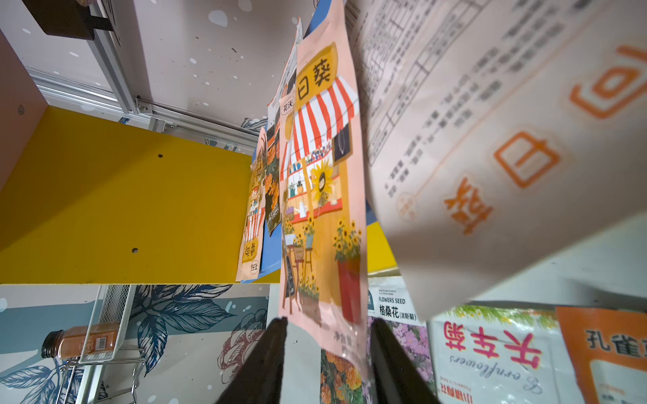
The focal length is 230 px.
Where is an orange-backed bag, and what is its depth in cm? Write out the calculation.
Position in the image: (324, 288)
Edges: (322, 348), (324, 20)
Apparent size = sqrt((324 - 322)**2 + (348 - 20)**2) = 328 px
Physical size ~ 17.3 cm
Distance = focal length * physical size / apparent size = 230 * 17.3 / 328 = 12.1 cm
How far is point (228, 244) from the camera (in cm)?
33.3
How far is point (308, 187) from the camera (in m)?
0.15
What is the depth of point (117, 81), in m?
0.48
